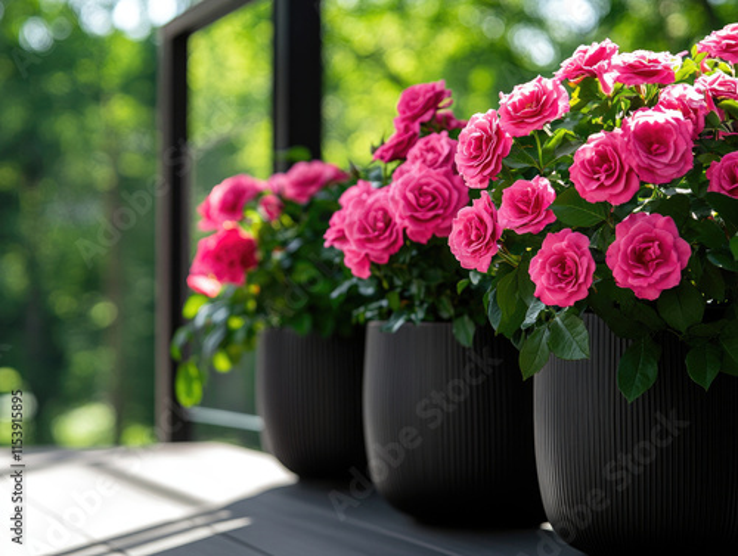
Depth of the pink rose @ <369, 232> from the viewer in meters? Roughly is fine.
Roughly 1.8 metres from the viewpoint.

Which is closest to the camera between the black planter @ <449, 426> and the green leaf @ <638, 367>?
Closer: the green leaf

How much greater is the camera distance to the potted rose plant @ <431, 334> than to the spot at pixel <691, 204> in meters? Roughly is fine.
0.3 metres.

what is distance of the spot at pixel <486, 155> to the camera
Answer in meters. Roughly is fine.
1.6 metres from the camera.

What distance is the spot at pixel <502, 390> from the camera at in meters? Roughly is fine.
That's 1.9 metres.

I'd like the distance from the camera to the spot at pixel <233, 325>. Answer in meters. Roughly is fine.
Somewhere near 2.4 metres.

